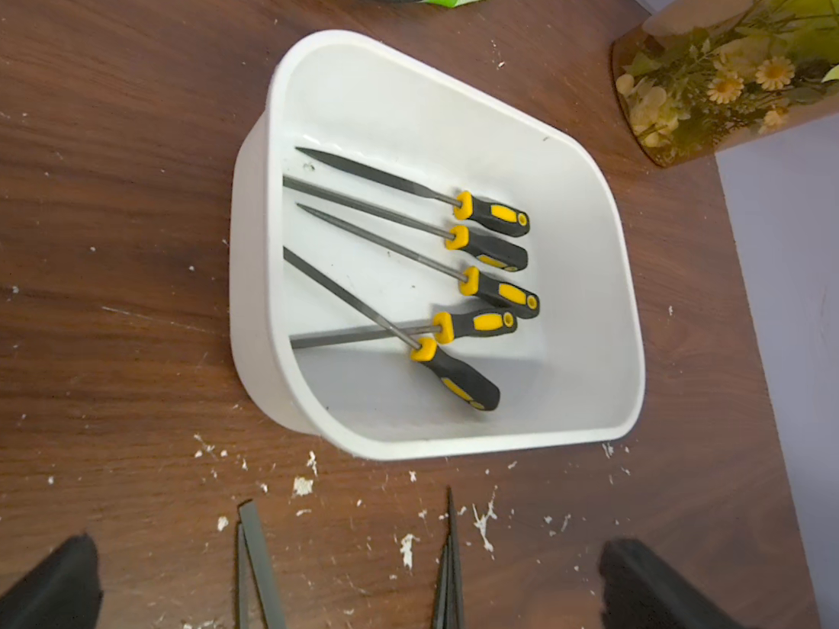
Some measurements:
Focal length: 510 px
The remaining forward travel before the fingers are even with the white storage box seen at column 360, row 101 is 195 mm.
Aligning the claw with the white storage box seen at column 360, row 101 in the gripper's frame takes 8 mm to the right and 38 mm up.
